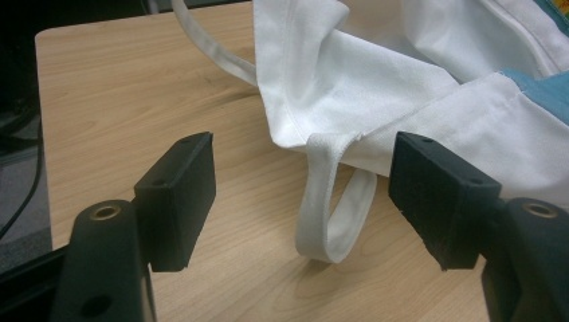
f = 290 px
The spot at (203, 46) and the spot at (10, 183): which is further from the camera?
spot at (10, 183)
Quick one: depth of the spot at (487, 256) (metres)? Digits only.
0.073
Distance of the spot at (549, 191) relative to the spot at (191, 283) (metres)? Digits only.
0.216
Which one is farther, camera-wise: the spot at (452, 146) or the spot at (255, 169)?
spot at (255, 169)
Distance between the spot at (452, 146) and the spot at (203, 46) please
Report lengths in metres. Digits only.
0.223
